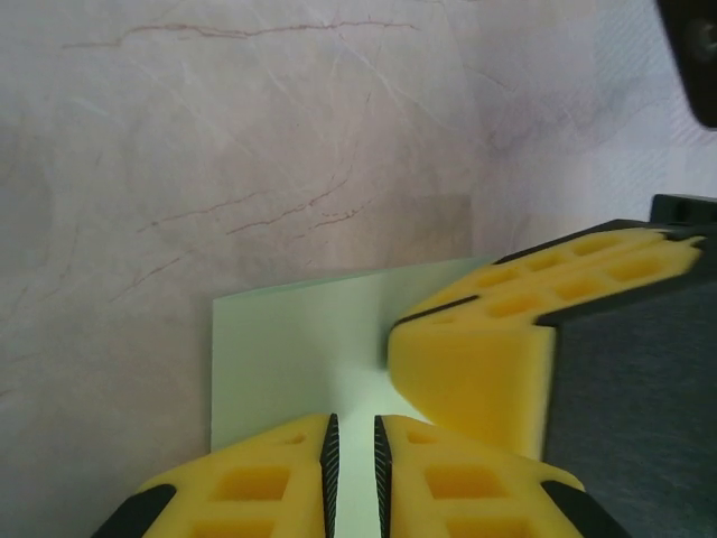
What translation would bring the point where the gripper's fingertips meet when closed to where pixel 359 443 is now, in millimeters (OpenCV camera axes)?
(1, 5, 10)

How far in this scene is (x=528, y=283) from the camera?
9.7cm

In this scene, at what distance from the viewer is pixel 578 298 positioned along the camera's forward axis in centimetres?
8.0

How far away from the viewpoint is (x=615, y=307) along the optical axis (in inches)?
2.80

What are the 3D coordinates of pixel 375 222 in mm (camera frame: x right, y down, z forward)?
(5, -11, 99)

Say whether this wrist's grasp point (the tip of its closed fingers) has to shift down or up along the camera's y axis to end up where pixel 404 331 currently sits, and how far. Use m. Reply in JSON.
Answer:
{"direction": "up", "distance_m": 0.022}

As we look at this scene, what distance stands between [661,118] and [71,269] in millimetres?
291

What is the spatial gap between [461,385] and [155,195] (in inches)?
2.55

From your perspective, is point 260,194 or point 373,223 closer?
point 260,194

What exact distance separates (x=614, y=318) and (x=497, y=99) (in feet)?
0.265

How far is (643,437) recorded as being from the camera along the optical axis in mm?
75

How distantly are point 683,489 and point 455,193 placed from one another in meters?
0.079

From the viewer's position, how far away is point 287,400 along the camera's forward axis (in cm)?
8.7

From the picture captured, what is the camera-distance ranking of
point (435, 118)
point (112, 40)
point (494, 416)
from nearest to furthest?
point (112, 40), point (494, 416), point (435, 118)

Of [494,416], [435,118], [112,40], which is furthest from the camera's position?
[435,118]

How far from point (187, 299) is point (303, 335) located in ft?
0.082

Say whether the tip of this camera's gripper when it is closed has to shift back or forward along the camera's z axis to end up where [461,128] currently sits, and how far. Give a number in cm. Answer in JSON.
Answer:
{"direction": "forward", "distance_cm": 2.4}

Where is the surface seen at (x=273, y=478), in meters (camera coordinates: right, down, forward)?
(-0.012, 0.033, 0.069)

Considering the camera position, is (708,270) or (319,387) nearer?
(708,270)

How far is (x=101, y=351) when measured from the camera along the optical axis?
2.51 inches

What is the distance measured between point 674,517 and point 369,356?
6.3 cm

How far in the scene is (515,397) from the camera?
0.253 feet

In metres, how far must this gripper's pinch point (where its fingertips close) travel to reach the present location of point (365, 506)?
0.027

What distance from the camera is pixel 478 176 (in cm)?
12.5

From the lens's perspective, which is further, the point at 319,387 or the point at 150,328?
the point at 319,387

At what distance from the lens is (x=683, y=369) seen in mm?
71

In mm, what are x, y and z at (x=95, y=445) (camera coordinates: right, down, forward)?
(-38, 26, 65)
